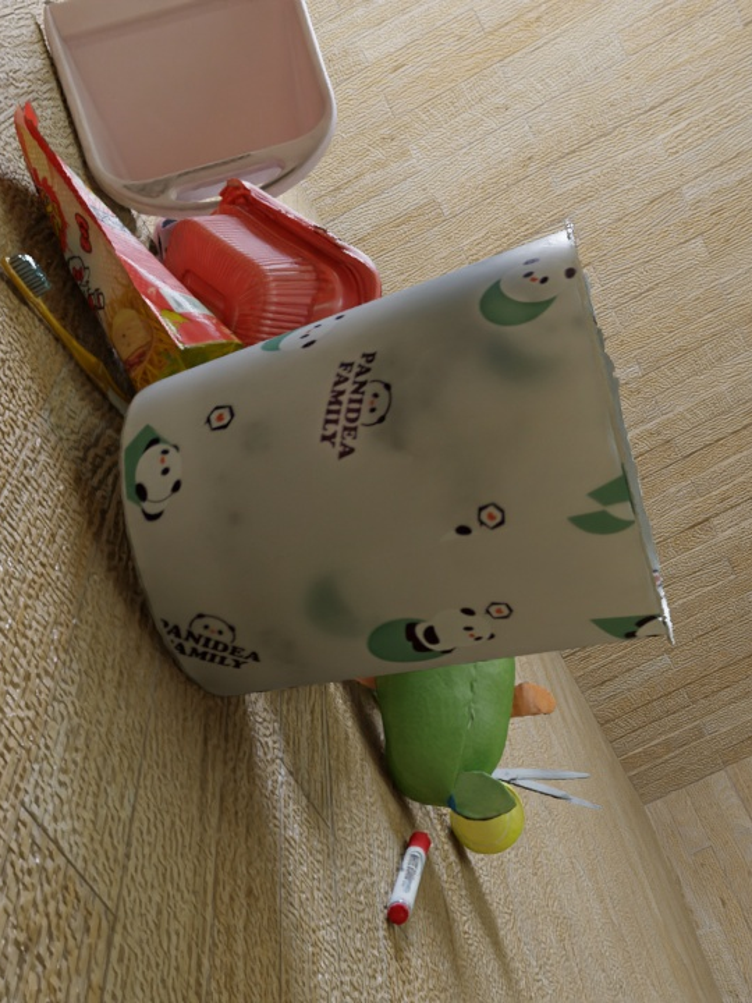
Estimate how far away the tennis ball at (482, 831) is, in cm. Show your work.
Edge pixels: (456, 840), (524, 807)
Physical size across the view ≈ 6.5 cm
Size in the image = √((524 - 456)² + (840 - 807)²) = 76 px
Focal length ≈ 1280 px
Distance = focal length · physical size / size in the image = 1280 · 6.5 / 76 = 109.5 cm
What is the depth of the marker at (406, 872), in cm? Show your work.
Edge pixels: (422, 831), (394, 925)
Physical size across the view ≈ 6.7 cm
Size in the image = √((422 - 394)² + (925 - 831)²) = 98 px
Distance = focal length · physical size / size in the image = 1280 · 6.7 / 98 = 87.5 cm
